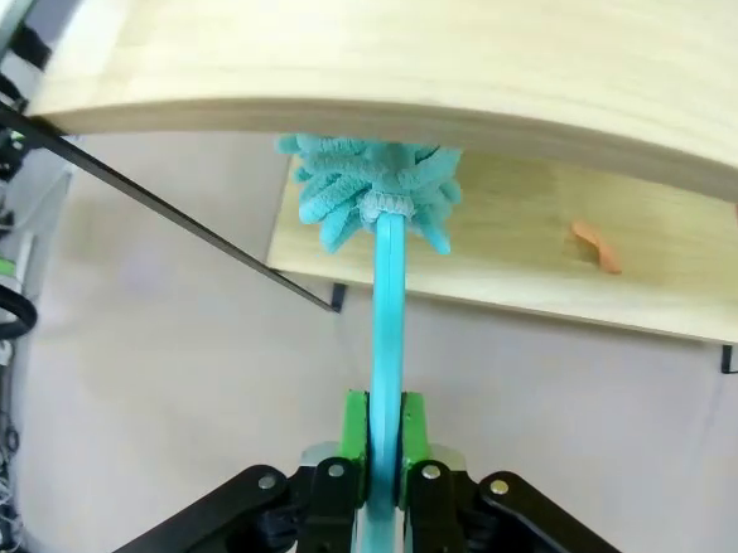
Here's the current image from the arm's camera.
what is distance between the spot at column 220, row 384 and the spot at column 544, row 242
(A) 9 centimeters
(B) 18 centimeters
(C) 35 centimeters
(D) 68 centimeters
(C) 35 centimeters
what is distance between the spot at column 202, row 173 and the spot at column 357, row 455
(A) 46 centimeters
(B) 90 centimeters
(A) 46 centimeters
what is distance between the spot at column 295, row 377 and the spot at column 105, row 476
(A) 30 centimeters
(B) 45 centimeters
(A) 30 centimeters
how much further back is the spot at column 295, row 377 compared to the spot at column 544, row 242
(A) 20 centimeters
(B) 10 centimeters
(A) 20 centimeters
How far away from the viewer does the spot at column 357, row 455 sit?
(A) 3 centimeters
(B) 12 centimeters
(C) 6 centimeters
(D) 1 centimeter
(B) 12 centimeters
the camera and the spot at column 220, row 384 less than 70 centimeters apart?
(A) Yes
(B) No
(A) Yes
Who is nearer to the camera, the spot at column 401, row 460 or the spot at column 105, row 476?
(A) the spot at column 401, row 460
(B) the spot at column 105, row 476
(A) the spot at column 401, row 460
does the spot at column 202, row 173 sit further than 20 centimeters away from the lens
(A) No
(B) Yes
(B) Yes
